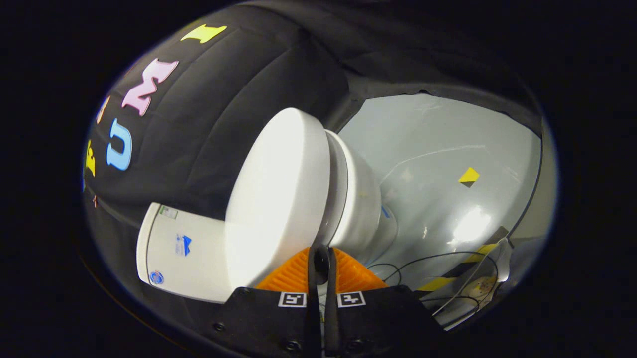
The surface at (400, 200) vs the surface at (372, 114), which is nearer the lens? The surface at (400, 200)
Please tell me the depth of the surface at (445, 263) as seen from the camera. Approximately 26.9 centimetres
How far are the surface at (218, 106) and the surface at (372, 114) from each other? Approximately 72.9 centimetres
Is the surface at (218, 106) farther from the camera than the surface at (192, 252)? Yes
Is the surface at (248, 91) in front of the surface at (402, 174), as seen from the camera? No
